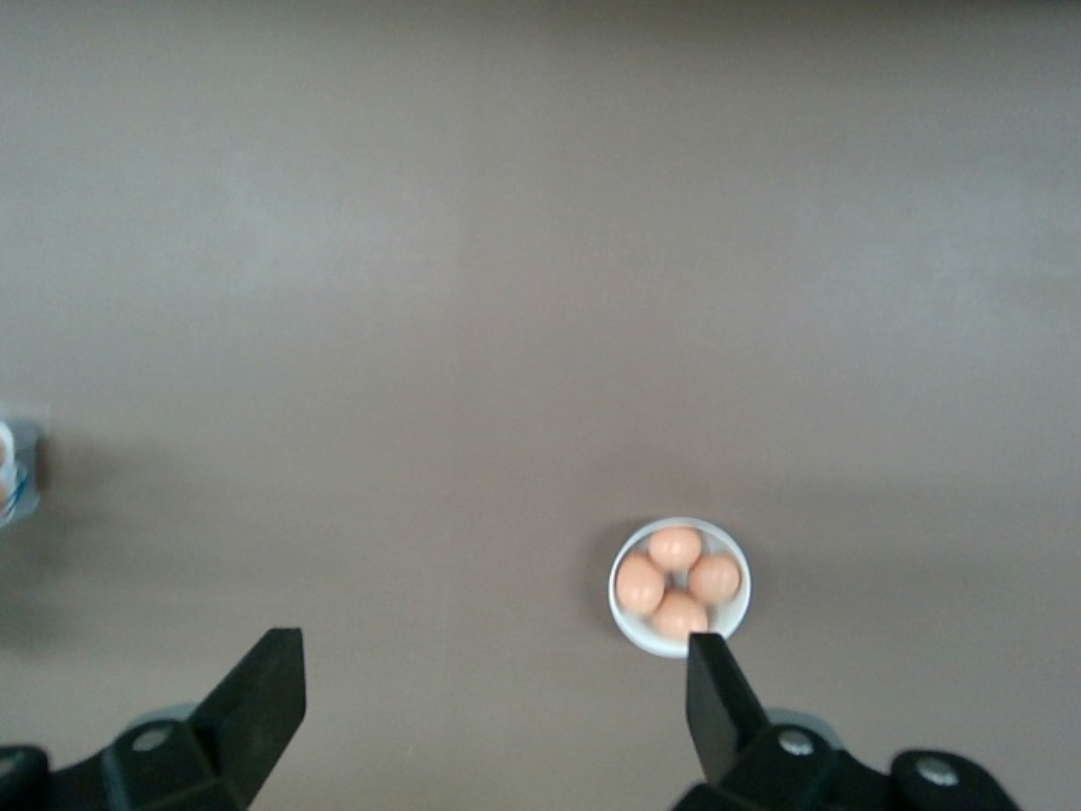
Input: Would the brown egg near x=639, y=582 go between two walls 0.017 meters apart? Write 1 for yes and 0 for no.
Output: 0
